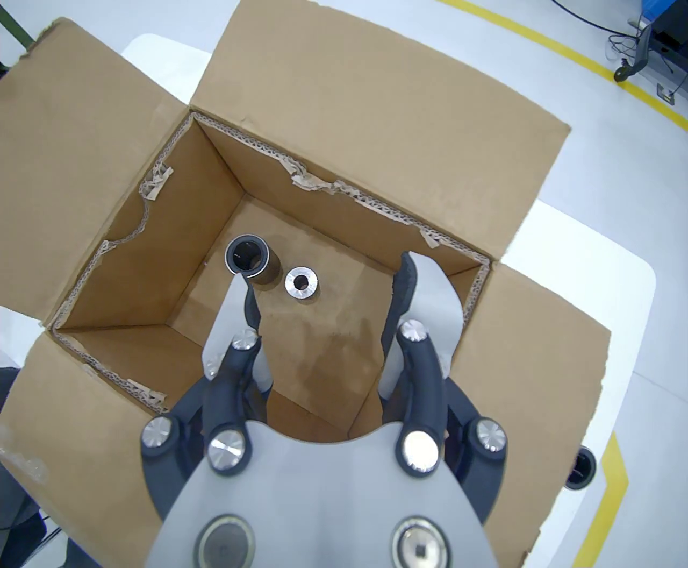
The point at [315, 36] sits 204mm from the camera.
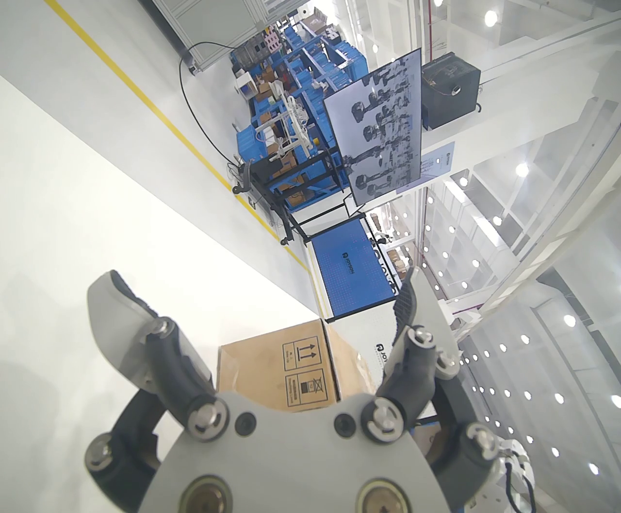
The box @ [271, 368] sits 276mm from the camera.
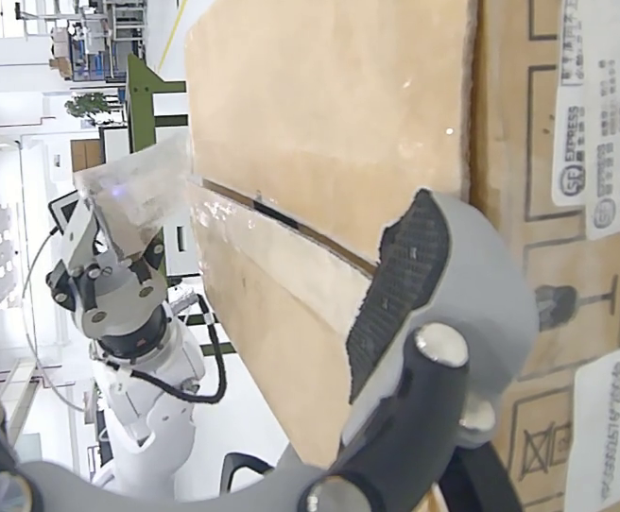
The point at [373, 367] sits 87mm from the camera.
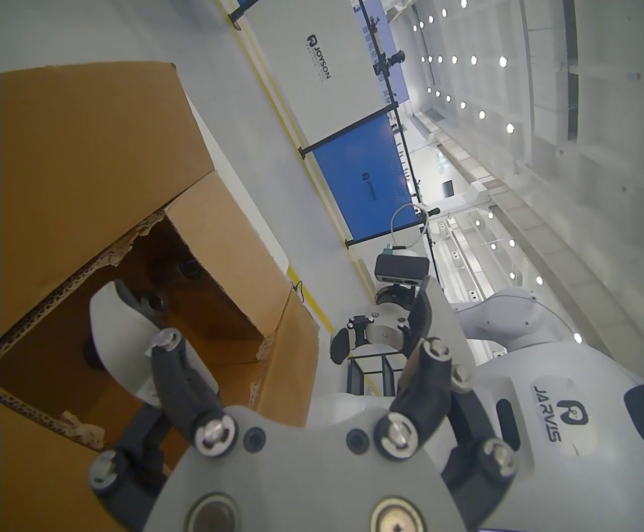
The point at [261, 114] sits 2257mm from the camera.
